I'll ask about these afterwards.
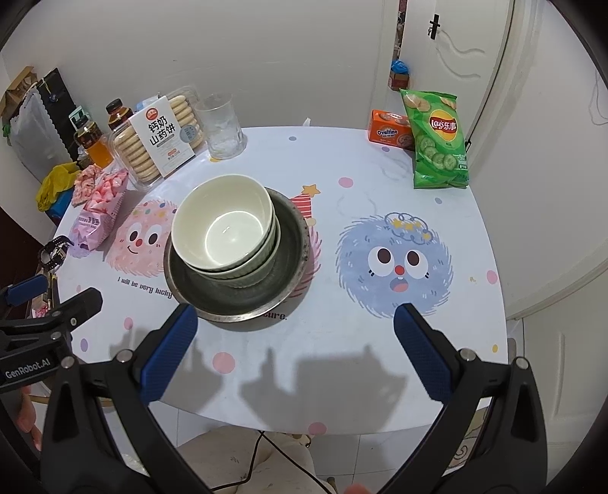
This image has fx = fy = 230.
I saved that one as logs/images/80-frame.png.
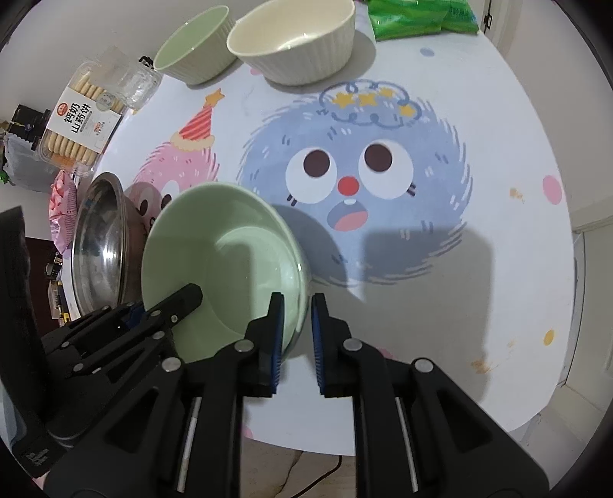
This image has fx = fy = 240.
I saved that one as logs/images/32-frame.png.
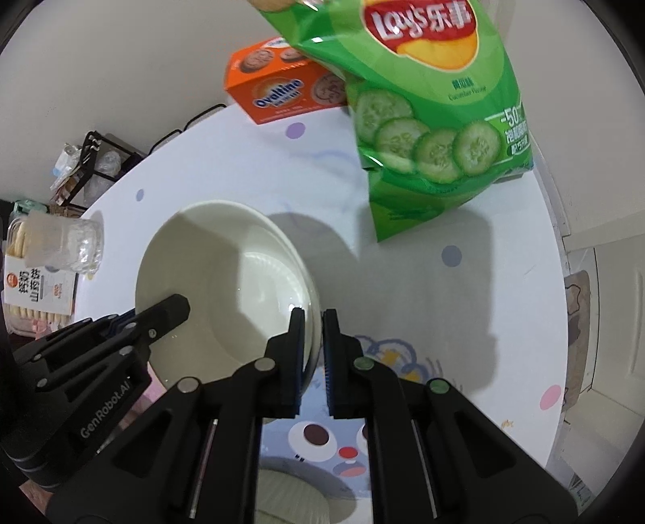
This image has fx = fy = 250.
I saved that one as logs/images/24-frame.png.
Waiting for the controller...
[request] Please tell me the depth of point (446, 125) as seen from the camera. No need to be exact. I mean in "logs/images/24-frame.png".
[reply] 9 centimeters
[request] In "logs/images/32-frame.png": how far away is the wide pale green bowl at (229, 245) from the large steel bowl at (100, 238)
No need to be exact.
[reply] 24 centimeters
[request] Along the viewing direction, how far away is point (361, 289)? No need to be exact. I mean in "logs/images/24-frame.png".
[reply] 16 centimeters
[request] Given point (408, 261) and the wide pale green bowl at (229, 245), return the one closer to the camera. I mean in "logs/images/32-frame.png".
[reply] Point (408, 261)
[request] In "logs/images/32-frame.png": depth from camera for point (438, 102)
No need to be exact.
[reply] 14 centimeters
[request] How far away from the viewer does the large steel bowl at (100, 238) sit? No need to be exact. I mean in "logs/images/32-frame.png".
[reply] 25 centimeters
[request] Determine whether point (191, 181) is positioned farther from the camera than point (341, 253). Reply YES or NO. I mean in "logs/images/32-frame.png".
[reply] YES
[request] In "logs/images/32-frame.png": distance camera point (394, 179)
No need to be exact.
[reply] 15 centimeters
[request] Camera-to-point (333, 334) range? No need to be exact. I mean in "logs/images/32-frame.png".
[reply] 9 centimeters
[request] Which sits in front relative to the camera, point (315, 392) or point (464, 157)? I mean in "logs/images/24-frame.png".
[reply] Point (464, 157)
